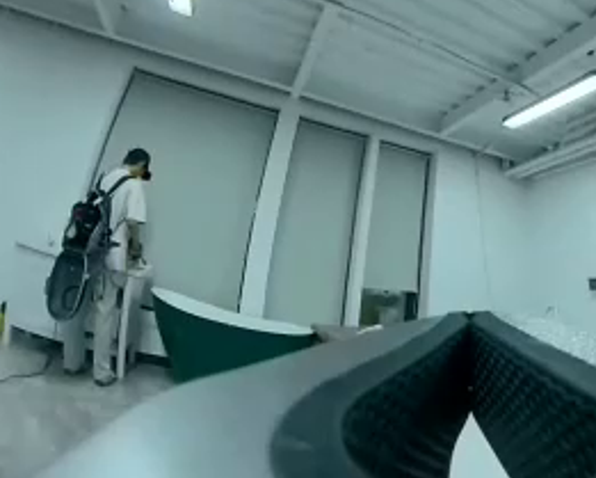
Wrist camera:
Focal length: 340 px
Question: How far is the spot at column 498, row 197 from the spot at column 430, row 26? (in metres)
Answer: 2.839 metres

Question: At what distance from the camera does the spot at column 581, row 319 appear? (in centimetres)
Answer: 324.1 centimetres

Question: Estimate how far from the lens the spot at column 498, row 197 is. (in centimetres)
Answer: 417.3 centimetres

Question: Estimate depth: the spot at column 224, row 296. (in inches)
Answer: 148.3 inches

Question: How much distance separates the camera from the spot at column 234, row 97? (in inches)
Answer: 149.9 inches

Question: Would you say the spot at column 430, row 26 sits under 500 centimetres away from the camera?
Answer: yes

